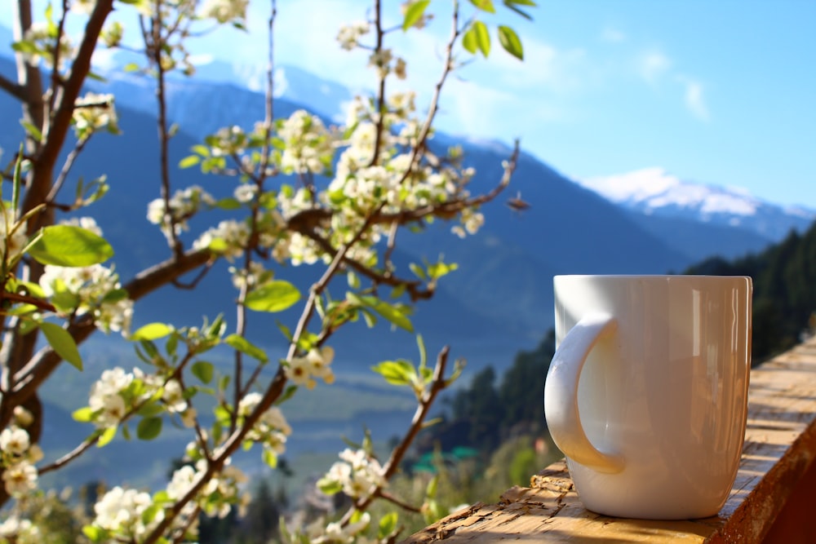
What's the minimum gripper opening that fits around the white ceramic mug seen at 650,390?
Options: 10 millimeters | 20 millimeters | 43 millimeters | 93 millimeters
93 millimeters

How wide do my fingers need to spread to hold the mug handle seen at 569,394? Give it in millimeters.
15 millimeters

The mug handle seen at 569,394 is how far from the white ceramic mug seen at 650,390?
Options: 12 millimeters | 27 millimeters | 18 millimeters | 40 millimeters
40 millimeters

